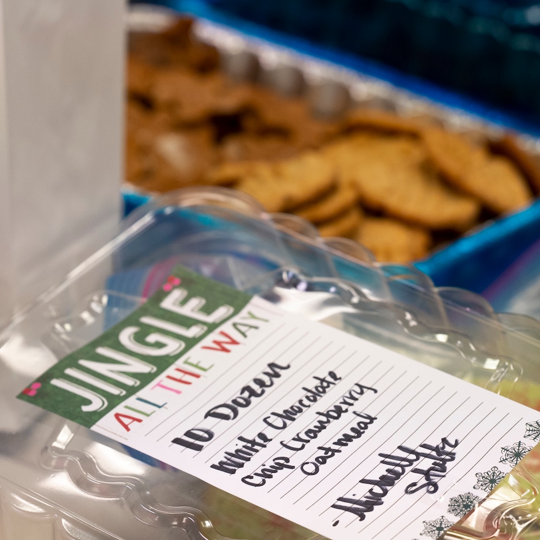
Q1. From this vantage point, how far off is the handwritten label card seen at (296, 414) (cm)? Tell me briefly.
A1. 39.2 cm from the camera.

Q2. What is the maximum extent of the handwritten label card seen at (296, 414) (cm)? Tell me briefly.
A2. Estimated 11.2 cm.

